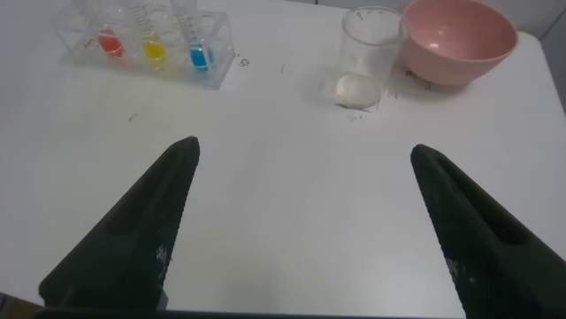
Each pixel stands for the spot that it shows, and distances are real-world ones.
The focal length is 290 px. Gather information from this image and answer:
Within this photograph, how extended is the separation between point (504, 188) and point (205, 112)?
0.391 meters

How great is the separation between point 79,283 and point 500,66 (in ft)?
1.897

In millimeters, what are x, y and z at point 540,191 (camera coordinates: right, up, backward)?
(306, -34, -335)

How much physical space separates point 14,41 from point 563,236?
86.0 cm

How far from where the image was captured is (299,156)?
0.365 metres

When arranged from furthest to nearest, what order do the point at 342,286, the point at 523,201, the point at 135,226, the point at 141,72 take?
the point at 141,72 → the point at 523,201 → the point at 342,286 → the point at 135,226

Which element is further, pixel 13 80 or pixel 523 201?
pixel 13 80

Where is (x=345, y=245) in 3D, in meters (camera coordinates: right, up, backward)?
(0.069, -0.087, -0.305)

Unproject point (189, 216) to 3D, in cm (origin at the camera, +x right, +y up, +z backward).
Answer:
(-10.3, -6.1, -32.5)

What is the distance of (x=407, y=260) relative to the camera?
0.296 metres

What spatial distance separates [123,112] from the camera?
1.348ft

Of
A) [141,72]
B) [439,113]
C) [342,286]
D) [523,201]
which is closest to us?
[342,286]

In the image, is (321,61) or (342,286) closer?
(342,286)

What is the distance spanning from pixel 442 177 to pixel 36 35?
69.1cm

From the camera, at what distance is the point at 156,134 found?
0.387m

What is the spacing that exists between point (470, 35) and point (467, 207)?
1.517 ft

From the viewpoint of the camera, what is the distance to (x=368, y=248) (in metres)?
0.303

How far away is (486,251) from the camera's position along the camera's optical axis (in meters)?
0.075

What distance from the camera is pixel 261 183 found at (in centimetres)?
34.5

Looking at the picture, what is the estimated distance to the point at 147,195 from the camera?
86 millimetres

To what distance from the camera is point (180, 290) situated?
0.934 feet

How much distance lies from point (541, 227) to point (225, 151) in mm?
372

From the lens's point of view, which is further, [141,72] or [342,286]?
[141,72]
